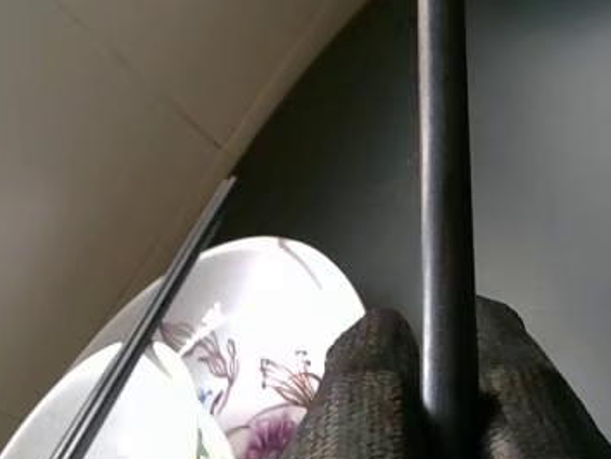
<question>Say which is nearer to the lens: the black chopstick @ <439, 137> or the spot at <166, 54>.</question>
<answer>the black chopstick @ <439, 137></answer>
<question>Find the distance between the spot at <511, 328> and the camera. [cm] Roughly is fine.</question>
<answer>about 8 cm</answer>
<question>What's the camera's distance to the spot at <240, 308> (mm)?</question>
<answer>about 267 mm</answer>
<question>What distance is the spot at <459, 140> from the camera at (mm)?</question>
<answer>about 81 mm</answer>
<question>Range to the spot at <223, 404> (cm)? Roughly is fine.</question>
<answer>about 25 cm</answer>
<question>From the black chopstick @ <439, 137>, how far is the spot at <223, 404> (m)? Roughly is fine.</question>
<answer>about 0.19 m</answer>
